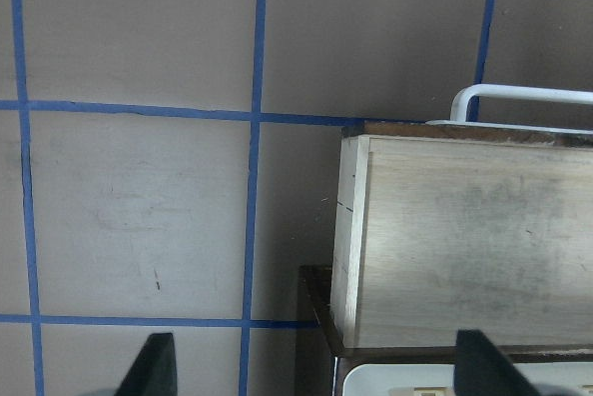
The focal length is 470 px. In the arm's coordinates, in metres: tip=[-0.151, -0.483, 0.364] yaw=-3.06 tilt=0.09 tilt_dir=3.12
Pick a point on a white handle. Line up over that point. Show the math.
White handle: at (478, 90)
Spot straight below the gripper: (270, 186)
Gap right in the picture ≈ 0.155 m
Gap up in the picture ≈ 0.091 m
Picture right, in the arm's axes = (cos(yaw), sin(yaw)) = (cos(-3.06), sin(-3.06)) = (-0.997, -0.082)
Picture up, in the arm's axes = (-sin(yaw), cos(yaw)) = (0.082, -0.997)
Move = gap right × picture right + gap up × picture up = 0.155 × (-0.997, -0.082) + 0.091 × (0.082, -0.997) = (-0.147, -0.103) m
New position = tip + move = (-0.151, -0.483) + (-0.147, -0.103) = (-0.298, -0.586) m
Distance to move = √((-0.147)² + (-0.103)²) = 0.179 m
Lined up before the move (within 0.02 m)? 0.179 ≥ 0.02, so no
